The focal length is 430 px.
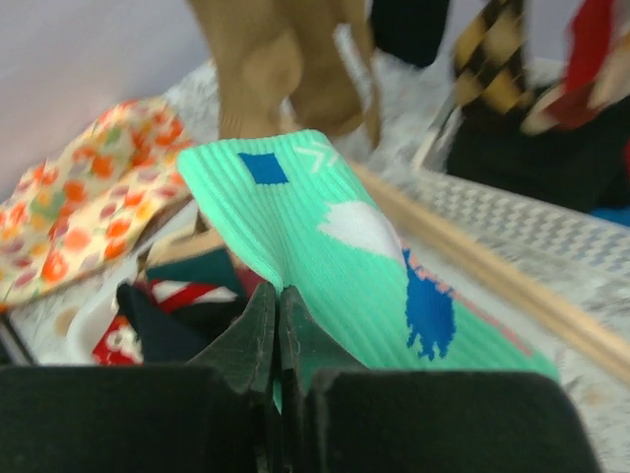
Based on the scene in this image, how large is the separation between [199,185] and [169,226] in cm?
29.8

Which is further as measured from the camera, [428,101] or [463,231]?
[428,101]

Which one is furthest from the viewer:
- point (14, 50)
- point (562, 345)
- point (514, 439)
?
point (14, 50)

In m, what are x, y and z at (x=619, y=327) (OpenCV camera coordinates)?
(0.284, 0.085, 0.417)

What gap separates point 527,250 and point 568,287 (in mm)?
53

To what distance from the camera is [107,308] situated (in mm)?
397

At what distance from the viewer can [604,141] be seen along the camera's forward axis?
1.424 ft

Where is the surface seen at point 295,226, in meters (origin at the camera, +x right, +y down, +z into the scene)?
(-0.008, -0.004, 0.164)

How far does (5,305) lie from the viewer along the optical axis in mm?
509

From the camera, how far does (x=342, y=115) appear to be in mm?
426

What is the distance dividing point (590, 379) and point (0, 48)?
811 mm

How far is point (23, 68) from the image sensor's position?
0.597 metres

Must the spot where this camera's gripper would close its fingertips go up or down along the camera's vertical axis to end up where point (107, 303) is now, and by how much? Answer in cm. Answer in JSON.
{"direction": "down", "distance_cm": 4.4}

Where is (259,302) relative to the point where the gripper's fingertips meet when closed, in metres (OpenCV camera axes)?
(-0.003, -0.001, -0.029)

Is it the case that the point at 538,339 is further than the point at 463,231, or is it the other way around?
the point at 463,231

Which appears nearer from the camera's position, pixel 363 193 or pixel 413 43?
pixel 363 193

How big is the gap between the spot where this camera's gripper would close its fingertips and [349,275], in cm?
3.0

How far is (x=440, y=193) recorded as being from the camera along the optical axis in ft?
1.517

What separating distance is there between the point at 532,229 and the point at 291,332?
407 mm

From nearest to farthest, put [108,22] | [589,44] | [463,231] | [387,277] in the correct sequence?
[387,277], [589,44], [463,231], [108,22]

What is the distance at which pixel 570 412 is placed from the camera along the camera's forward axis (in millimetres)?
34

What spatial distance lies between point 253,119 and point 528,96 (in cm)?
27.0

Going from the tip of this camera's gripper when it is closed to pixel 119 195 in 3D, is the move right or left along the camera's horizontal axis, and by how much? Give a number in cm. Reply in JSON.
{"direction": "left", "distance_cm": 24.8}

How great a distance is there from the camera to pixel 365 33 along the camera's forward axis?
40.1 centimetres

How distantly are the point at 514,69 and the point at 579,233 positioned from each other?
16.3cm

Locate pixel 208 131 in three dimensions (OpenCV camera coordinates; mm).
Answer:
(-170, -166, 665)

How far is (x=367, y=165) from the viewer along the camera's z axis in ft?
1.885
